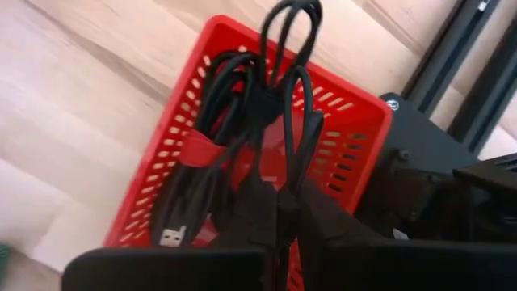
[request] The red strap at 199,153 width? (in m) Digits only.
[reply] 0.019
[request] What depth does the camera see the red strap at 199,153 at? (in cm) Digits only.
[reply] 13.9
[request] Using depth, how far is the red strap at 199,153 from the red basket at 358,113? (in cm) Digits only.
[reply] 9.7
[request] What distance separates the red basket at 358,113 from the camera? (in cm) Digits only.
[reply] 16.0
